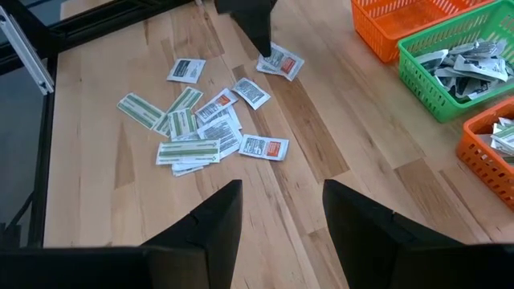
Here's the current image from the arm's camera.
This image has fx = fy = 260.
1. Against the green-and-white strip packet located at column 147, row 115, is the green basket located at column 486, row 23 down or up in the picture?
Up
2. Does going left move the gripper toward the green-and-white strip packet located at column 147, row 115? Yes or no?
Yes
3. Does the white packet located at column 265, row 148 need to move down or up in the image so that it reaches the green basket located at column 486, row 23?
Up
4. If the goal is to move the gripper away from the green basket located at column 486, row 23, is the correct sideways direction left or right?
Left
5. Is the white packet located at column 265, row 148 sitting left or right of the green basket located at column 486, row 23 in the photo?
Left
